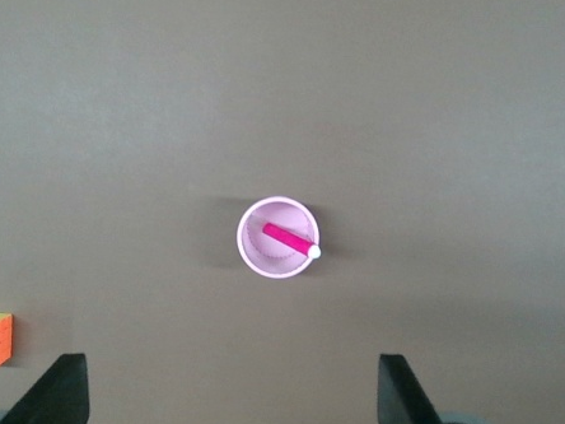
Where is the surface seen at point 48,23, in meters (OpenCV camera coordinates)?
(-0.303, -0.245, 0.620)

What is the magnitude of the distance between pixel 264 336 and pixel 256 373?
0.05 metres

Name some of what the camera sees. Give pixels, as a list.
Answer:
- pink cup (257,250)

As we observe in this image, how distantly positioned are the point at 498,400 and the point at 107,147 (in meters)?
0.61

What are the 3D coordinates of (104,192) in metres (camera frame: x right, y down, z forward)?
(-0.233, -0.025, 0.638)

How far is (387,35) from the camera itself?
62.6 cm

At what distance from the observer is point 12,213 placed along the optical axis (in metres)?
0.64

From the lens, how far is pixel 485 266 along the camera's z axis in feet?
2.14

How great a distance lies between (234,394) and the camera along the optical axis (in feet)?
2.17

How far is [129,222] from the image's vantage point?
2.104ft

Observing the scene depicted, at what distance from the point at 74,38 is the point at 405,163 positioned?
45.8 cm

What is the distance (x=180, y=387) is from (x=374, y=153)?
40.3 centimetres

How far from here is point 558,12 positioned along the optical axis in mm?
626

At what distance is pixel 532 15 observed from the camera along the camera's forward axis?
627 millimetres

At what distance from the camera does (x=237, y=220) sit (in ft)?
2.11
